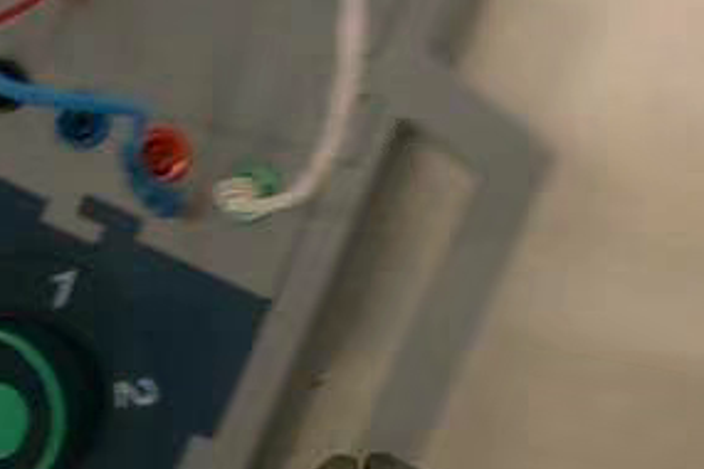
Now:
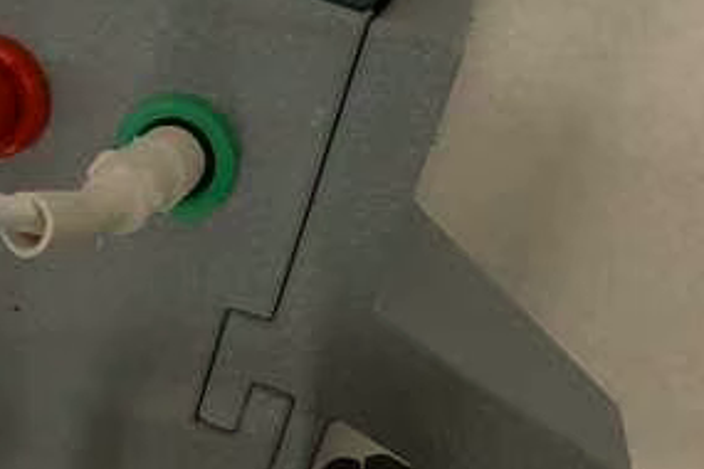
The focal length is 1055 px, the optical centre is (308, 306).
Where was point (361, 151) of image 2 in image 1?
out of view
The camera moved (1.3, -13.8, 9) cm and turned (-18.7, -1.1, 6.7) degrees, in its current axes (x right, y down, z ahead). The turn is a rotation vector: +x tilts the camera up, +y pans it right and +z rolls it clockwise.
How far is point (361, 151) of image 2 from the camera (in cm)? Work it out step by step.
In image 1: out of view, so can't triangulate
Depth: about 11.5 cm
